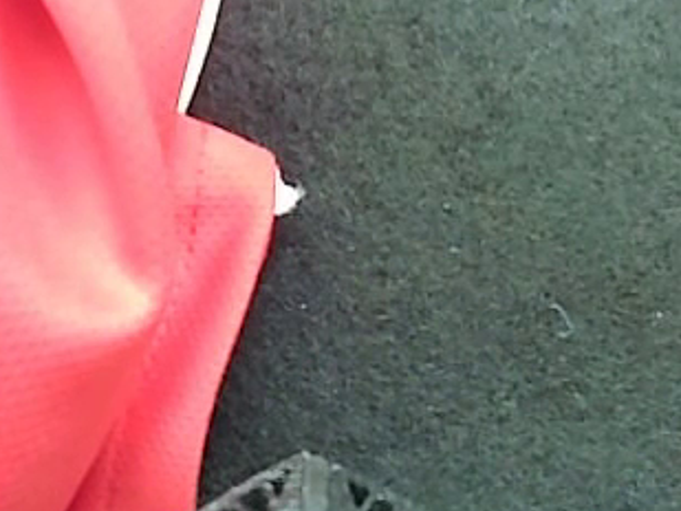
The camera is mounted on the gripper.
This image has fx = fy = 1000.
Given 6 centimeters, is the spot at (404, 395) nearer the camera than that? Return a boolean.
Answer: False
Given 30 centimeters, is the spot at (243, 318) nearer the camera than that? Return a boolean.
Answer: True
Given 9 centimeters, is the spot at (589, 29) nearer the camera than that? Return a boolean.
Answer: False
